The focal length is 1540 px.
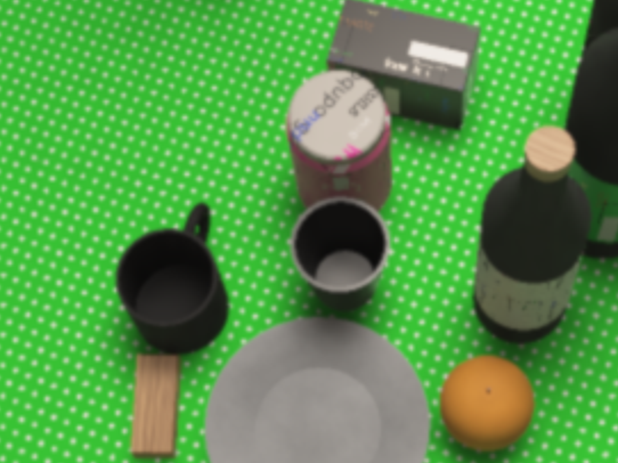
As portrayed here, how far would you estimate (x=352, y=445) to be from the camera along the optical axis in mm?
1204

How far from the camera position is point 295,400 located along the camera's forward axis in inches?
48.06

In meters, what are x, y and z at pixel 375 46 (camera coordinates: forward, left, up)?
(1.245, -0.053, 0.148)

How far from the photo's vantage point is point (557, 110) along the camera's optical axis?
51.10 inches

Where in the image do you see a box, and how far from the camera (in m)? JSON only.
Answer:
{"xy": [409, 60], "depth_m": 1.239}

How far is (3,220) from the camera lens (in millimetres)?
1297

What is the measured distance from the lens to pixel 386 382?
1.214 meters

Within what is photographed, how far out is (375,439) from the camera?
3.954ft

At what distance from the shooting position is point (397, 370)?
3.978 ft

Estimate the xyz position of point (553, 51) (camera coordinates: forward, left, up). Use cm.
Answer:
(131.8, -20.8, 15.3)

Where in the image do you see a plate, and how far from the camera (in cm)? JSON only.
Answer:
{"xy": [318, 427], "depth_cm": 121.1}

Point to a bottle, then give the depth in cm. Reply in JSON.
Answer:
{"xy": [530, 242], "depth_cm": 103.9}

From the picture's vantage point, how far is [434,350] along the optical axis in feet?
4.041
